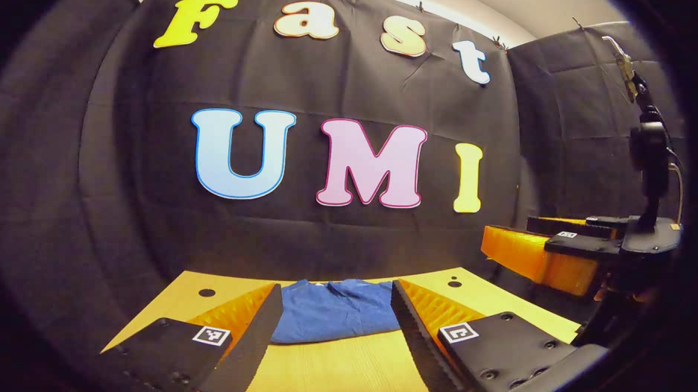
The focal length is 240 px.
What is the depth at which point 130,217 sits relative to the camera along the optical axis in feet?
1.833

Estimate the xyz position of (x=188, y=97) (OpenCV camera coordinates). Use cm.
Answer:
(-51.4, -35.7, 57.6)

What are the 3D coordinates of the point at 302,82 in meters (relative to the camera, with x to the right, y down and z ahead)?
(-0.143, -0.409, 0.666)

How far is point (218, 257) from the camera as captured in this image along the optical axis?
69.4cm

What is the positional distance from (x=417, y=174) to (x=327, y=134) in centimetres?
34.8

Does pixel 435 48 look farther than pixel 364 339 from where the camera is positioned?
Yes

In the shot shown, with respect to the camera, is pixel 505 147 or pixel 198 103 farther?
pixel 505 147

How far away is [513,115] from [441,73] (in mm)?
450

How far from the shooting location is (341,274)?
805 millimetres

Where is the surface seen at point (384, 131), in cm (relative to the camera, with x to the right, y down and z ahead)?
(12.1, -24.3, 76.2)

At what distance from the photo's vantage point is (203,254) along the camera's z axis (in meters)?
0.680

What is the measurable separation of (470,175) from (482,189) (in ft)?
0.344

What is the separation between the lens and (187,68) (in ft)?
1.808

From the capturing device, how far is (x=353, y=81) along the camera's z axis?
70.7 centimetres

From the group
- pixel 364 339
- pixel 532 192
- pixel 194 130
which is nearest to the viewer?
pixel 364 339

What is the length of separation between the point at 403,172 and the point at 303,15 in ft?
2.479

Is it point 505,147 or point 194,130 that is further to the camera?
point 505,147

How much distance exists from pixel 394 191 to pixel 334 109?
1.186ft

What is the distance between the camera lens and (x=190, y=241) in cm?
66.1

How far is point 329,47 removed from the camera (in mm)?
662

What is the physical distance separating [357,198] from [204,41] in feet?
2.747

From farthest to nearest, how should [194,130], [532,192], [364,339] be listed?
[532,192], [194,130], [364,339]

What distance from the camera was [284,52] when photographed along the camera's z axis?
2.064 ft
